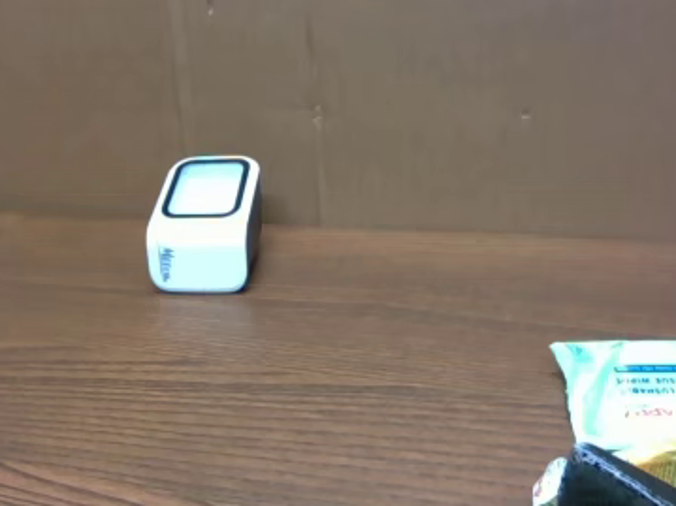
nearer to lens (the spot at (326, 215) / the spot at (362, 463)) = spot at (362, 463)
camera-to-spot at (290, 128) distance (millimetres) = 620
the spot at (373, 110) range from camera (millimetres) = 595
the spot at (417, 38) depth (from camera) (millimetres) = 561
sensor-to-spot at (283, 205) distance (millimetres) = 656
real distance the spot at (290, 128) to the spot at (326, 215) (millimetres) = 98
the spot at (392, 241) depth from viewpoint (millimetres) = 613
